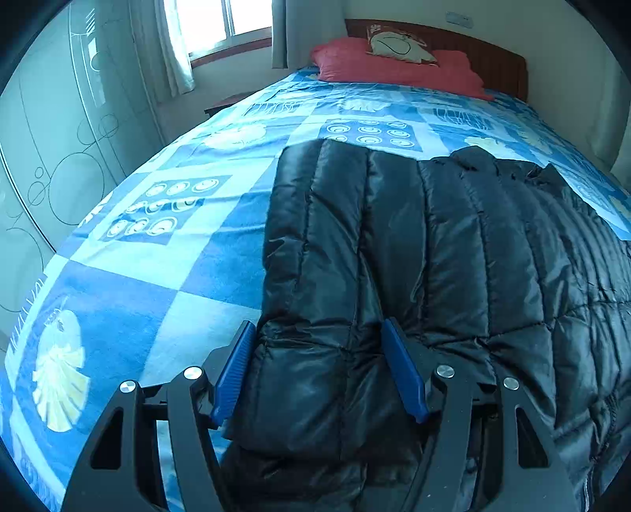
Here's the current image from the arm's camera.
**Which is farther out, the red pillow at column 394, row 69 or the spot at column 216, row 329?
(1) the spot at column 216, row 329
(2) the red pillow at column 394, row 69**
(2) the red pillow at column 394, row 69

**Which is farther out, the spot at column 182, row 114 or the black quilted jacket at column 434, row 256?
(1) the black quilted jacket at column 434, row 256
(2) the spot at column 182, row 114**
(2) the spot at column 182, row 114

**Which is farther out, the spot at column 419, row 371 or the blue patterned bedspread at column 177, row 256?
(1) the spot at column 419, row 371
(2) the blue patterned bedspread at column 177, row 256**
(2) the blue patterned bedspread at column 177, row 256

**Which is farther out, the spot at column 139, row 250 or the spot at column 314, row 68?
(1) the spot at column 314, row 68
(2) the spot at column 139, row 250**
(1) the spot at column 314, row 68

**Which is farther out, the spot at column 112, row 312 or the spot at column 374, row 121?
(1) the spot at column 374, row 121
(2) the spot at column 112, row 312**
(1) the spot at column 374, row 121

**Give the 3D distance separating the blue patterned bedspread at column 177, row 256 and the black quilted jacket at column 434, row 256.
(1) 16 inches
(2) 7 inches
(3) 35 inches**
(2) 7 inches

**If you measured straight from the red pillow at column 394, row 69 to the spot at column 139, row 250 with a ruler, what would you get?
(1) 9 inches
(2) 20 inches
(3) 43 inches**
(3) 43 inches

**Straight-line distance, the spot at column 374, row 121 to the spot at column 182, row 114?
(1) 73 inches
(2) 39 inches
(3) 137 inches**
(1) 73 inches

